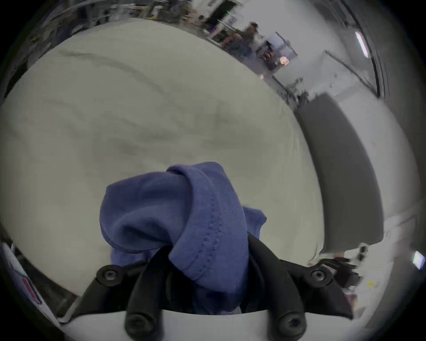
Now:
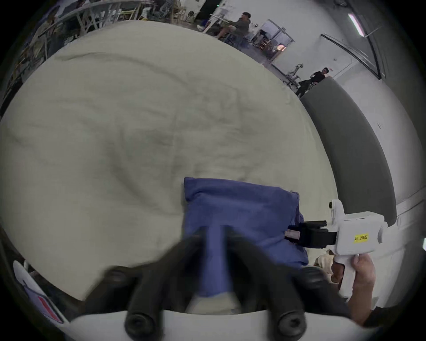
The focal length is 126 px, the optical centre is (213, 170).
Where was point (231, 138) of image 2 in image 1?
[202, 153]
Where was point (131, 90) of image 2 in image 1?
[113, 97]
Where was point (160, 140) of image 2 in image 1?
[129, 151]
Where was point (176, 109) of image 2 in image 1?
[151, 120]
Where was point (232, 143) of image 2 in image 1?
[202, 157]
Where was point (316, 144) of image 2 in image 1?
[303, 160]
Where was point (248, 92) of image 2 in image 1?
[234, 104]
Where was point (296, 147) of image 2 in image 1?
[278, 163]
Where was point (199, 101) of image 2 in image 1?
[177, 112]
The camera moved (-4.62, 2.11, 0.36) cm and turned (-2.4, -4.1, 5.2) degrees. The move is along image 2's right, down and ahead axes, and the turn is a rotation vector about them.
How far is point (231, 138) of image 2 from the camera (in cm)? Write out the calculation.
Same point in image 1: (202, 153)
Lens distortion: small
Without the rotation = (202, 153) rotated by (2.4, 4.1, -5.2) degrees = (209, 148)
Parallax in x = 209 - 231 = -22 px
Pixels from centre = 209 - 213 = -4 px
Depth = (focal length · move right - pixels from centre · move ahead) / parallax = (126 · (-4.62) - (-4) · 0.36) / (-22) = (-582.12 - (-1.44)) / (-22) = -580.68 / (-22) = 26.4 cm
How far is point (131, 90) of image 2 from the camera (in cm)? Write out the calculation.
Same point in image 1: (113, 97)
Lens distortion: too large to triangulate
Depth ≈ 19.4 cm
